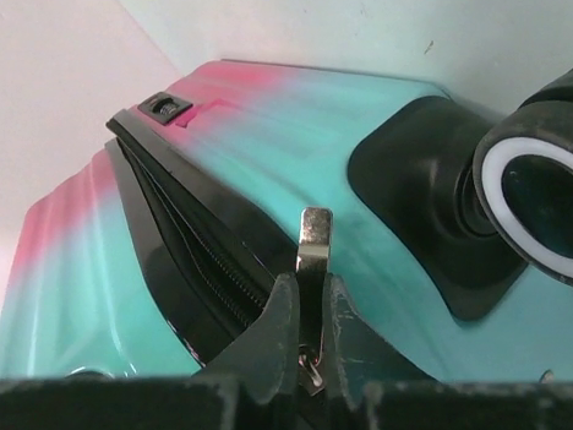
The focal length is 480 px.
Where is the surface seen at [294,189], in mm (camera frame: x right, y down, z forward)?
(3, -10, 183)

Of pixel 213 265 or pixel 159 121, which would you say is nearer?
pixel 213 265

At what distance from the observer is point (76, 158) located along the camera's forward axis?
0.678m

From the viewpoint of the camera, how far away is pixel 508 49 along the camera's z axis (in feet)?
0.513

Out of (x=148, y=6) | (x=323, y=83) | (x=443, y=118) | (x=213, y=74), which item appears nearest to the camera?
(x=443, y=118)

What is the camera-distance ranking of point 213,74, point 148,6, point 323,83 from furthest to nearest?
1. point 148,6
2. point 213,74
3. point 323,83

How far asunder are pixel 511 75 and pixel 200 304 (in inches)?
5.42

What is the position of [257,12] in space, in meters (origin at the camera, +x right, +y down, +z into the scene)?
(-0.018, -0.127, 0.297)

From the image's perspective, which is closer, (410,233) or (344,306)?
(344,306)

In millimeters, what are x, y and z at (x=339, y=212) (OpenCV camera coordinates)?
(19, -1, 169)

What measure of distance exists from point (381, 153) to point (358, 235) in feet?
0.118

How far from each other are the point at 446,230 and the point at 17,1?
2.196ft

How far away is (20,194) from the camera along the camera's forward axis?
671 mm

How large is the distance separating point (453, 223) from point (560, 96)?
63 mm

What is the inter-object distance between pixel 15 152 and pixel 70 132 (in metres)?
0.073

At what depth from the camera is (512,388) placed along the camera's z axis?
0.032m

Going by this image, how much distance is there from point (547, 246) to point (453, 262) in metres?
0.044

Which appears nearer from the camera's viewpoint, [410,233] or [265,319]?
[265,319]

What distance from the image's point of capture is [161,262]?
0.646ft

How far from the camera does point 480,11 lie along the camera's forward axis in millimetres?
155

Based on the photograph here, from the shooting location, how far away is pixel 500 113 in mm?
182

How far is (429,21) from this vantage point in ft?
0.585

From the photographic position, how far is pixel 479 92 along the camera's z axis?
183 mm
